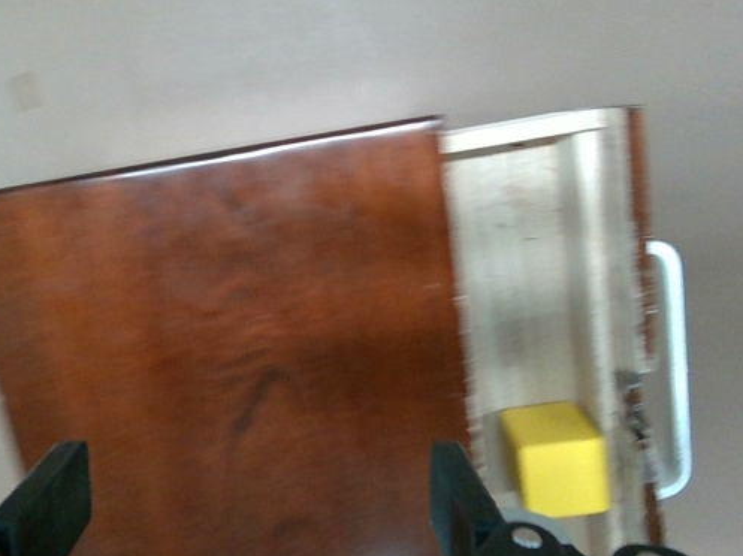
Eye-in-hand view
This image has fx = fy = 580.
How far is the yellow block from where the picture was taken?
around 0.338 m
Compared to 0.09 m, is the yellow block wider? Reply YES or NO.
NO
